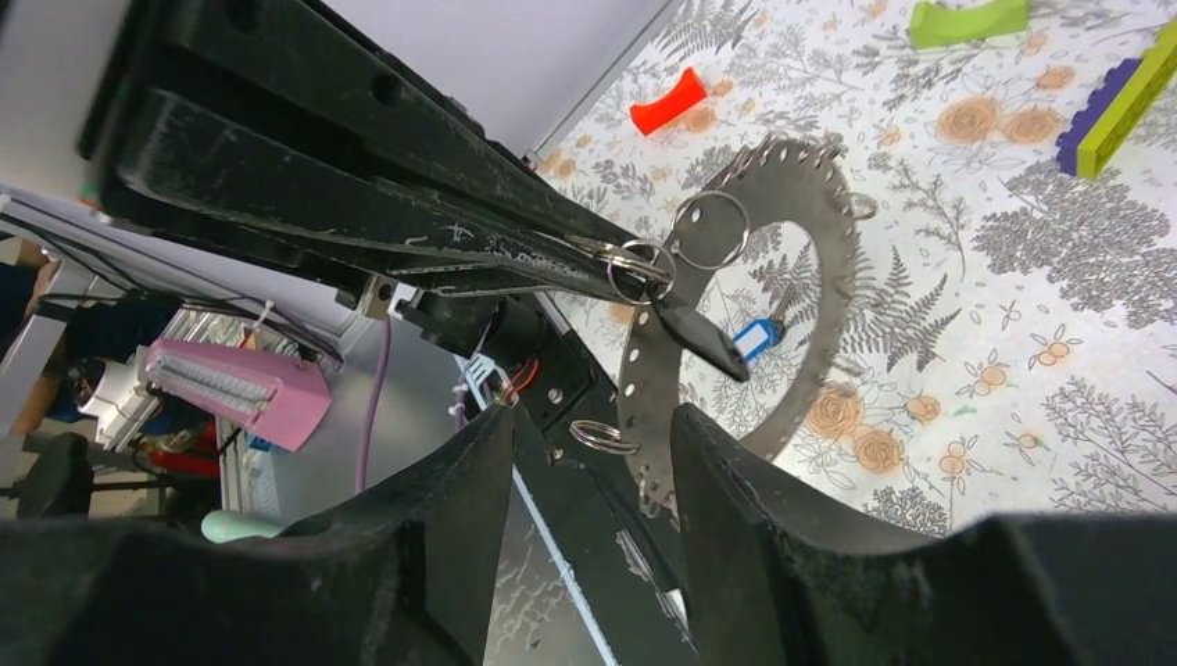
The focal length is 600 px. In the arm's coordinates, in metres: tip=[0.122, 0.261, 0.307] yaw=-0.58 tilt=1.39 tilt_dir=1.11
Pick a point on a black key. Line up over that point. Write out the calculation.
Black key: at (693, 332)
Going straight down, the gripper lands at: (881, 553)
Gap right in the picture: about 0.016 m, after correcting for the viewing angle (in raw pixels, the point is left of the landing spot)
Gap up in the picture: about 0.031 m
Picture right, in the arm's axes = (cos(yaw), sin(yaw)) = (cos(-0.58), sin(-0.58)) = (0.836, -0.548)
Picture up, in the arm's axes = (-sin(yaw), cos(yaw)) = (0.548, 0.836)
Move = gap right * picture right + gap up * picture up = 0.016 * (0.836, -0.548) + 0.031 * (0.548, 0.836) = (0.030, 0.017) m
Target = tip + move = (0.122, 0.261) + (0.030, 0.017) = (0.152, 0.278) m
Length of the move = sqrt(0.030^2 + 0.017^2) = 0.034 m
Lined up to begin with (within 0.02 m)? 0.034 >= 0.02, so no
